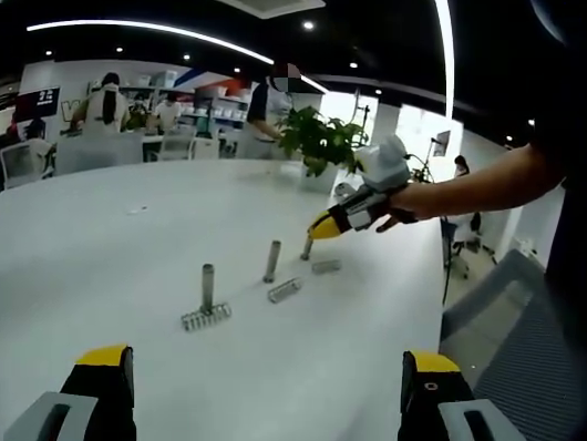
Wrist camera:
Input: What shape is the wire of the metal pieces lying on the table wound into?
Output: A coil or spiral
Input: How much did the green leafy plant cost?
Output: The photo can't tell us what the plant cost.
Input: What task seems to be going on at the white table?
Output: Handling small metal pins and springs
Input: How far is point (312, 283) from the plant @ (321, 139)? Roughly is fine. Reply in plain English.
Output: I get 65cm.
